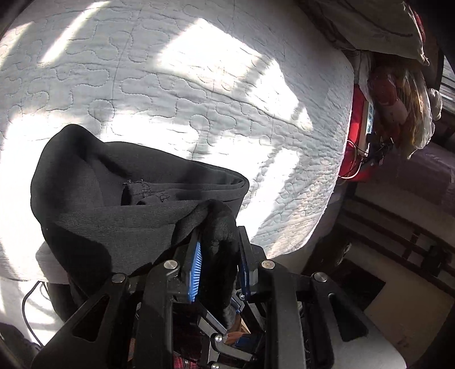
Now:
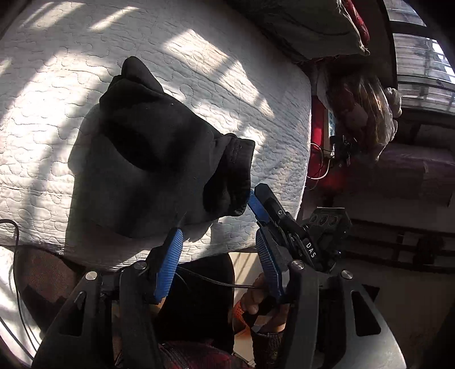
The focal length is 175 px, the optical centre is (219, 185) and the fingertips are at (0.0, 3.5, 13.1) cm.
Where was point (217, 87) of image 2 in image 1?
[244, 107]
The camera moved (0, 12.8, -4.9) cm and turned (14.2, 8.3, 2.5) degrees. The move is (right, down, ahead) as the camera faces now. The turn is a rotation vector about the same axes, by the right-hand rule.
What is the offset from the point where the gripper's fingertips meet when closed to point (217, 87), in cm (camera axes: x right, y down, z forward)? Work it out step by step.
Match in image 1: (244, 107)
Lens distortion: too large to triangulate
Depth ≈ 27.3 cm
Right of the camera ≈ -0.3 cm
Down from the camera ≈ -17.3 cm
Offset = (right, down, depth) − fingertips = (-0.3, -17.3, 27.3) − (0.0, 3.5, 13.1) = (-0.3, -20.8, 14.2) cm
Would closing now pinch that exact spot? no
